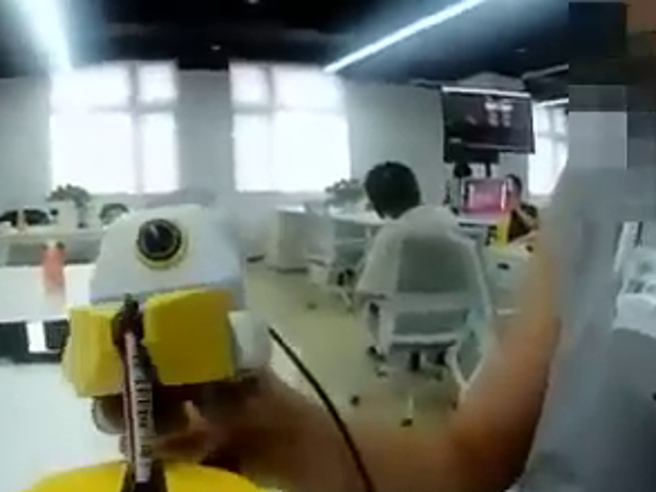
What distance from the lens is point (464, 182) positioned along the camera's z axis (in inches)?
114.36

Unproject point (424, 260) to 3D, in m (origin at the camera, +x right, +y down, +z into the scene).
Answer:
(0.376, 0.054, 1.803)

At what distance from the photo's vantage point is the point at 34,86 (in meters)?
4.017

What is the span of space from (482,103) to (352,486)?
2.743 metres

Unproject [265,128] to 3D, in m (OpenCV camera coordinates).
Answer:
(-0.661, -1.301, 5.134)

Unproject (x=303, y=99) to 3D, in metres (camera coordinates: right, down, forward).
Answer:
(-0.222, -1.671, 5.298)

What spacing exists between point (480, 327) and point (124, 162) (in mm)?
4068

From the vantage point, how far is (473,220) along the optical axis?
2.728 metres

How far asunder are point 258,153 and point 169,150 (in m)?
0.986

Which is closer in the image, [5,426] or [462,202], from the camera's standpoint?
[5,426]

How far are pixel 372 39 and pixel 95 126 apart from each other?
3.078 meters

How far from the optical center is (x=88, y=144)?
433.4cm

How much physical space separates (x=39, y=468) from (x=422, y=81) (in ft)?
19.781

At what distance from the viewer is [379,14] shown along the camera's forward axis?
161.05 inches

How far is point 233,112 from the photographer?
16.390 ft

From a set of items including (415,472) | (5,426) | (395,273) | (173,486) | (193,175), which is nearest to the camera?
(173,486)

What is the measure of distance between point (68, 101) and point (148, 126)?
35.91 inches

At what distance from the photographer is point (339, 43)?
4.896 meters

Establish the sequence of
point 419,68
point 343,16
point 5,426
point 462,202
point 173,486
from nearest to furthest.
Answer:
point 173,486, point 5,426, point 462,202, point 343,16, point 419,68

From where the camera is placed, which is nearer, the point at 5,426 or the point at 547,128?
the point at 5,426

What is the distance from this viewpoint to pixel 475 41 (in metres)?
4.745

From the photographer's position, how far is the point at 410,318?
6.090 ft

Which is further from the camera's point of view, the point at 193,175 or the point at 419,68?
the point at 419,68
